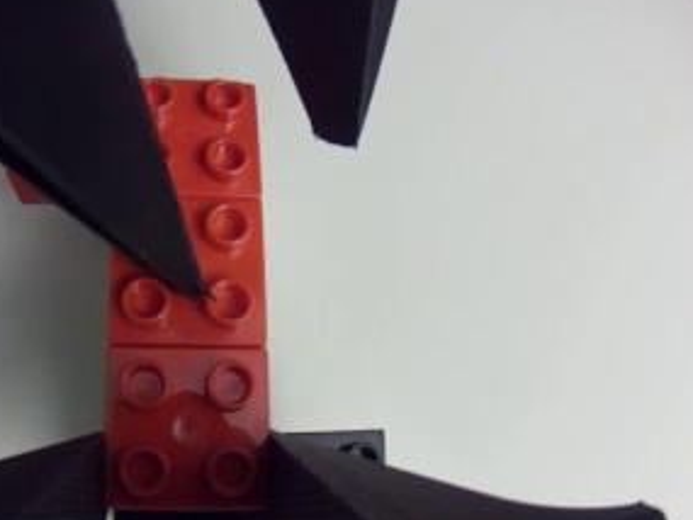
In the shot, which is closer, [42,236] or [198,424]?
[198,424]

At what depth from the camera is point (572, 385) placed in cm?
22.4

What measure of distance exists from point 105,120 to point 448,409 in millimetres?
173

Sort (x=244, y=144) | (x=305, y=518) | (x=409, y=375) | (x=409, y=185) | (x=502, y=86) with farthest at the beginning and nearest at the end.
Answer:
(x=502, y=86)
(x=409, y=185)
(x=409, y=375)
(x=244, y=144)
(x=305, y=518)

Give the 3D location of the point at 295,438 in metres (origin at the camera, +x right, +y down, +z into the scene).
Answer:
(-0.009, 0.034, 0.101)

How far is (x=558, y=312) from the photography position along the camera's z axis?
23.3cm

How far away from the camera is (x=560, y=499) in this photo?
8.07 inches

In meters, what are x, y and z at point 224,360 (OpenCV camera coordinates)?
(-0.023, 0.020, 0.105)

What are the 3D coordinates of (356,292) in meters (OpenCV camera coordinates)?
(0.004, 0.012, 0.202)

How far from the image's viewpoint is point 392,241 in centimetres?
21.5

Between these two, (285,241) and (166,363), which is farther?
(285,241)

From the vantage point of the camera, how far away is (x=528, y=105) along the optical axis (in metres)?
0.273

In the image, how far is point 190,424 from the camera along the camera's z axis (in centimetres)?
10.0

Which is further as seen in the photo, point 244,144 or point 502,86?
point 502,86

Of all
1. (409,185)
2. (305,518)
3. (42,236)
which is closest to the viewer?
(305,518)

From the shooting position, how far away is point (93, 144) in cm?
5.6

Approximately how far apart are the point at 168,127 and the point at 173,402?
0.202 ft

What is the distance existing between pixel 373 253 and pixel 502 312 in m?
0.060

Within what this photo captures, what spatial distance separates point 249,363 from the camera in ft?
0.352

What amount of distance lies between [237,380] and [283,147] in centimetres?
12.8

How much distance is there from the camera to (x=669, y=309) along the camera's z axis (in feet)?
0.869

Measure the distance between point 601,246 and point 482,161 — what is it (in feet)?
0.250

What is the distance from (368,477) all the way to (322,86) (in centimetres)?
8.4
